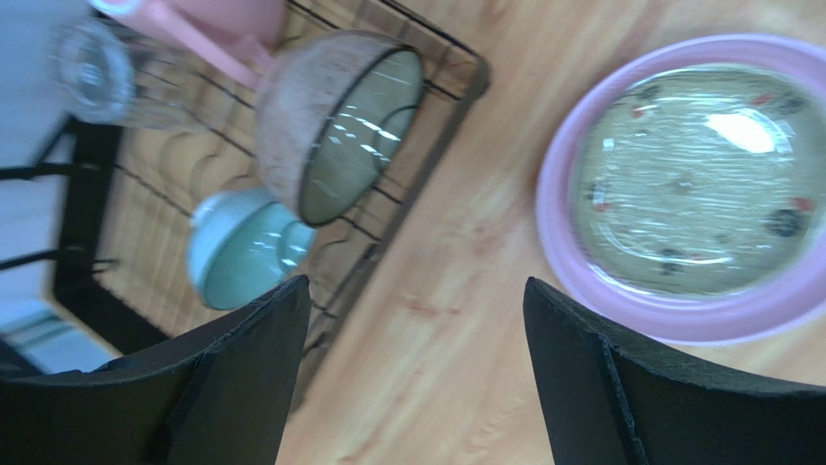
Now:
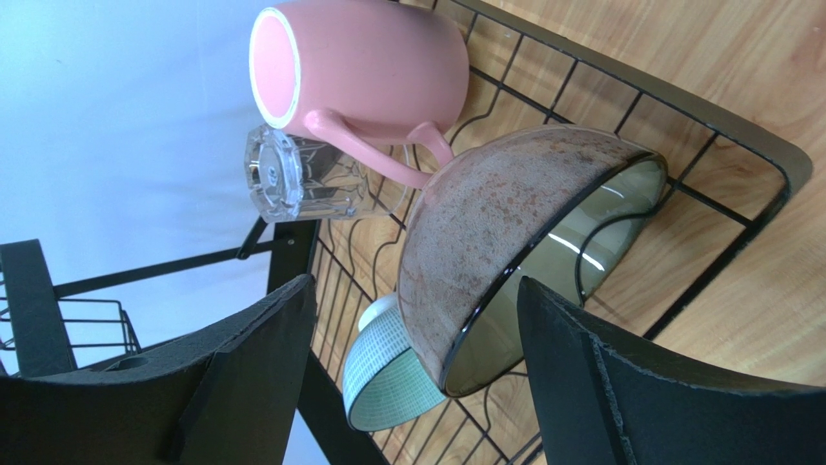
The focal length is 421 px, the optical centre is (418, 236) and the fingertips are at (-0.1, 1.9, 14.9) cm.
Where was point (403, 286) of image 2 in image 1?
[267, 128]
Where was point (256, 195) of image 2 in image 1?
[66, 94]
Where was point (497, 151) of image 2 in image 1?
[326, 36]
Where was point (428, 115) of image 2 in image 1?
[253, 28]
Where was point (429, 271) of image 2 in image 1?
[289, 108]
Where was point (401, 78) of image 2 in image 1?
out of view
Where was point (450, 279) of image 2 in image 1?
[305, 109]
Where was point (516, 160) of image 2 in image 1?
[340, 40]
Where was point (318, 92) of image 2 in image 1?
out of view
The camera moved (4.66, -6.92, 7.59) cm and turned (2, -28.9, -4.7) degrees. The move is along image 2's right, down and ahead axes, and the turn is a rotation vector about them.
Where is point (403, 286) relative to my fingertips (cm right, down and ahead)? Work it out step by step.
Match in image 1: (267, 128)
Lens distortion: small
Without the rotation = (267, 128) rotated by (-2, 28.9, 4.7) degrees = (494, 145)
Parallax in y = 145 - 286 = -141 px
Pixels from centre = 145 - 236 = -91 px
Depth = (focal length × move down - pixels from centre × move ahead) / parallax = (421 × (-6.92) - (-91) × 7.59) / (-141) = (-2913.32 - (-690.69)) / (-141) = -2222.63 / (-141) = 15.8 cm
Right of the camera = (x - centre x) × depth / focal length = (403 - 418) × 15.8 / 421 = -0.6 cm
Down from the camera = (y - centre y) × depth / focal length = (286 - 236) × 15.8 / 421 = 1.9 cm
Offset = (right, down, depth) - fingertips = (-0.6, 1.9, 15.8) - (-0.1, 1.9, 14.9) = (-0.5, 0.0, 0.9) cm
Would closing now pinch that exact spot? maybe
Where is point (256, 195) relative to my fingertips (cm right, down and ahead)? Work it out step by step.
Match in image 1: (66, 94)
Lens distortion: small
Without the rotation = (66, 94) rotated by (-2, 28.9, 4.7) degrees = (346, 124)
Parallax in x = 346 - 256 = 90 px
Pixels from centre = 346 - 418 = -72 px
Depth = (focal length × move right - pixels from centre × move ahead) / parallax = (421 × 4.66 - (-72) × 7.59) / 90 = (1961.86 - (-546.48)) / 90 = 2508.34 / 90 = 27.9 cm
Right of the camera = (x - centre x) × depth / focal length = (256 - 418) × 27.9 / 421 = -10.7 cm
Down from the camera = (y - centre y) × depth / focal length = (195 - 236) × 27.9 / 421 = -2.7 cm
Offset = (right, down, depth) - fingertips = (-10.7, -2.7, 27.9) - (-0.1, 1.9, 14.9) = (-10.6, -4.6, 13.0) cm
Would closing now pinch that exact spot? no
